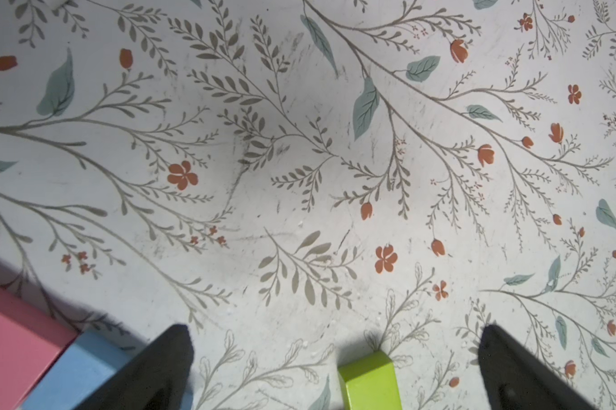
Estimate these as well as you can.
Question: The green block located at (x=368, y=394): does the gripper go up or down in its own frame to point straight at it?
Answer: down

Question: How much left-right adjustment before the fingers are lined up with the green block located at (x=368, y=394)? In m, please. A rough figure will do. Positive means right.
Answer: 0.02

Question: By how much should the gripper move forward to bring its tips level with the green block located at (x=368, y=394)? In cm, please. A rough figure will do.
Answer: 3

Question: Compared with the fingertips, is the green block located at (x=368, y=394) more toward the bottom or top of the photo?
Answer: bottom

